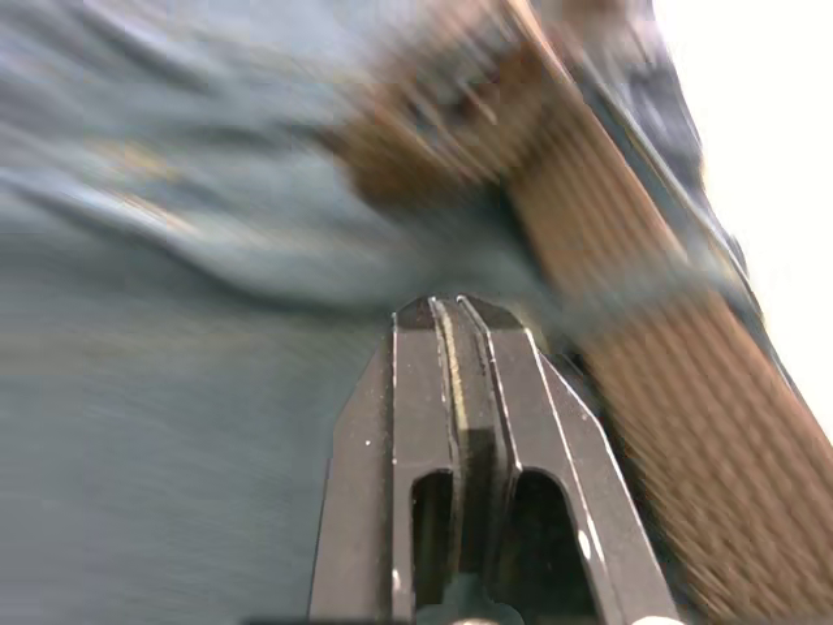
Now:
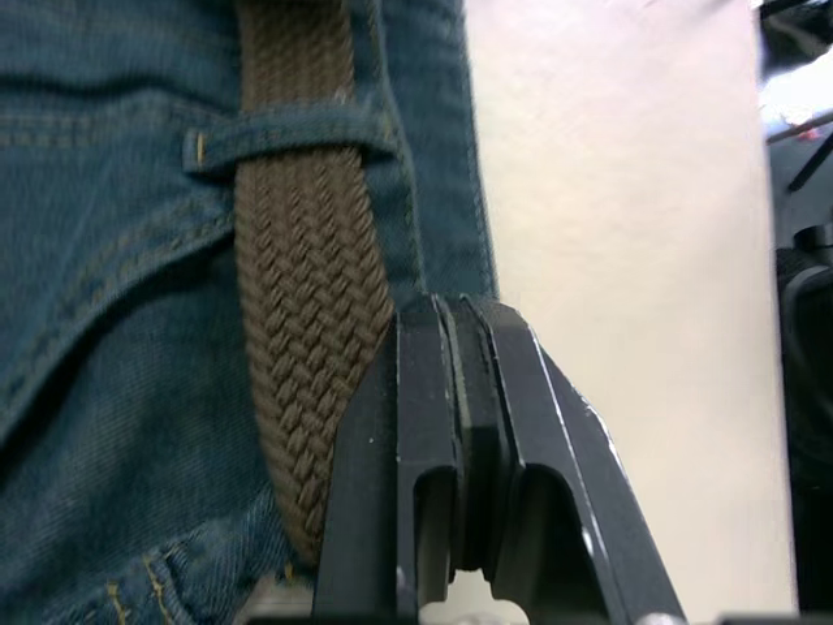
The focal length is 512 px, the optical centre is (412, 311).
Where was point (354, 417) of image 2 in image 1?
on the gripper
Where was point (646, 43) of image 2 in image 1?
out of view
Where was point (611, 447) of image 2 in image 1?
on the gripper
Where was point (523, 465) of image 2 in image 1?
on the gripper
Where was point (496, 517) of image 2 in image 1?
on the gripper
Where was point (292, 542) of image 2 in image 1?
on the gripper
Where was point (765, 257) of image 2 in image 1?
out of view
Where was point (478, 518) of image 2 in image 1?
on the gripper
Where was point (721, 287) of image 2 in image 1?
out of view
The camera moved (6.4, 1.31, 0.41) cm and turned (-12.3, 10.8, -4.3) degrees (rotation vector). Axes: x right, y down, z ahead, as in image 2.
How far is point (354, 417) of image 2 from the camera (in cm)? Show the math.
Same point in image 1: it moves with the camera, so can't triangulate
Depth by eye ≈ 6.2 cm
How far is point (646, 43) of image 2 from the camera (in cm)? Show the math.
Same point in image 1: out of view, so can't triangulate
Depth by eye ≈ 26.2 cm
